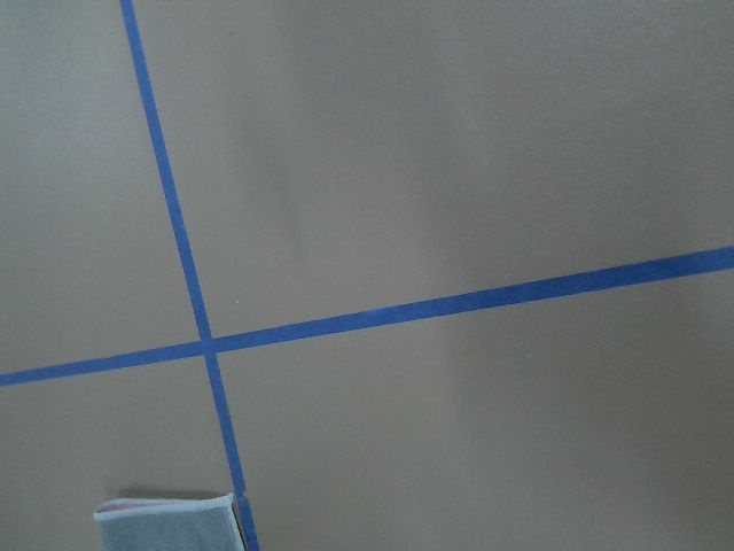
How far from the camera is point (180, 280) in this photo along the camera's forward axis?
36.1 cm

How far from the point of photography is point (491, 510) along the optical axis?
0.971 feet

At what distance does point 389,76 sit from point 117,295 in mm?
248

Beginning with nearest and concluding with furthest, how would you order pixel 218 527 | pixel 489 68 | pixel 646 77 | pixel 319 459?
pixel 646 77
pixel 489 68
pixel 319 459
pixel 218 527

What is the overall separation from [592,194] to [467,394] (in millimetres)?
124

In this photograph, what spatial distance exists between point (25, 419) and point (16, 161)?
0.687 feet

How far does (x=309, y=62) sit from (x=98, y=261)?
0.21m

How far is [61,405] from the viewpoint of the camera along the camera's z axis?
41.8cm

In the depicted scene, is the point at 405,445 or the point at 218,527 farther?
the point at 218,527

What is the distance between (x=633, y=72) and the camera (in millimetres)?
248

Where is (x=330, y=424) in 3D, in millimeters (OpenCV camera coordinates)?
(-23, 93, 328)

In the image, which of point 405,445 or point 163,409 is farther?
point 163,409

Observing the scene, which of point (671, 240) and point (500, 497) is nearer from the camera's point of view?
point (671, 240)

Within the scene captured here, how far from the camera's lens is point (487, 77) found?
273mm

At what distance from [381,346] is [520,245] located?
9.8 centimetres

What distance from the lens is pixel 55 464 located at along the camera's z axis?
42.7 cm

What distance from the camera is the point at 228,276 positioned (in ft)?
1.13

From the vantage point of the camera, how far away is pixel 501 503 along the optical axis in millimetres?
293

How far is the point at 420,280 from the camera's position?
298mm

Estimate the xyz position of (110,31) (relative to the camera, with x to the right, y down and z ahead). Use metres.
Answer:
(-0.175, -0.166, 0.361)

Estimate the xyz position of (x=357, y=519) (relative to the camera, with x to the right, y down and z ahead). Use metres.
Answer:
(-0.006, 0.152, 0.327)

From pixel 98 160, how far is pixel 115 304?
10.4 cm

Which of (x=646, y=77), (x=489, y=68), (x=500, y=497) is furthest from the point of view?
(x=500, y=497)
